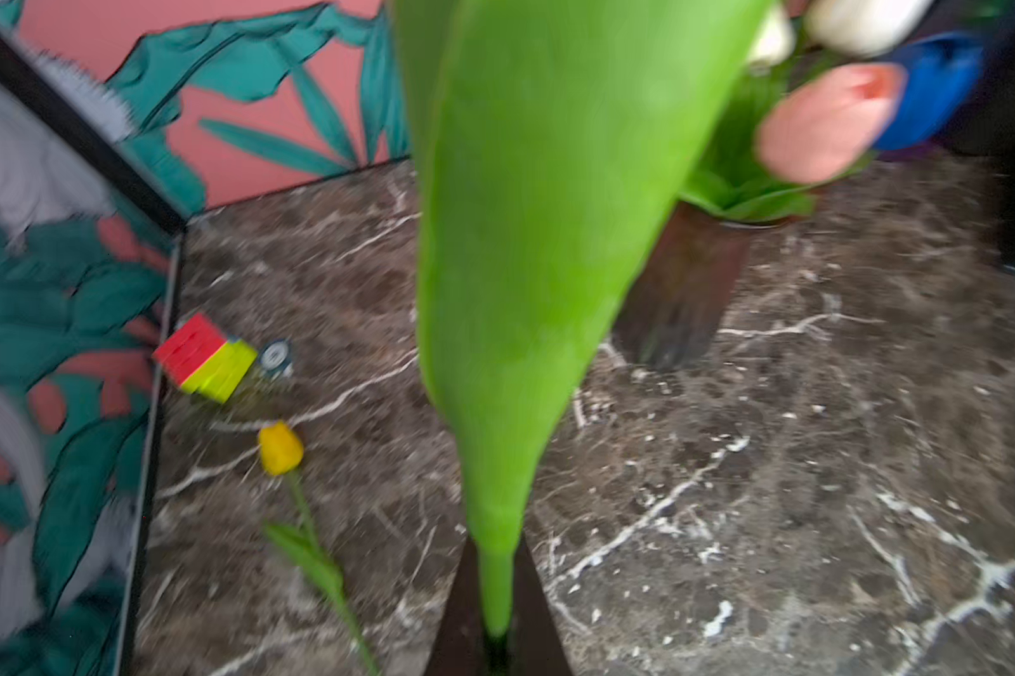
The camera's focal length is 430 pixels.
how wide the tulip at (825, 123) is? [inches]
Best guess: 1.2in.
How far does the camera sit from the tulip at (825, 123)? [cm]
15.3cm.
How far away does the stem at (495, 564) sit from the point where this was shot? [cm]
I'd say 7.9cm.
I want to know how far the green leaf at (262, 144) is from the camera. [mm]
Maybe 570mm.
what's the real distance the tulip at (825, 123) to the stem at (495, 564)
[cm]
It's about 17.6cm.
